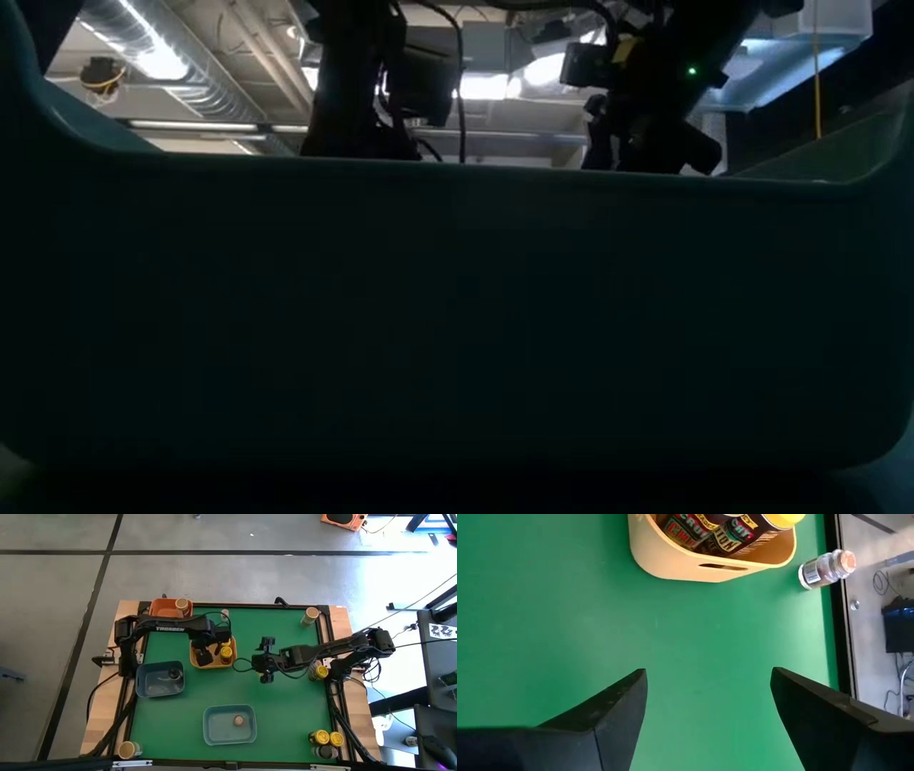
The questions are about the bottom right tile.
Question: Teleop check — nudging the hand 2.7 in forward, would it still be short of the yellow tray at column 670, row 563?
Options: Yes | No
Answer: Yes

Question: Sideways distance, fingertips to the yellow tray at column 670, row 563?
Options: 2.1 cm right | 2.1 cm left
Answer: 2.1 cm left

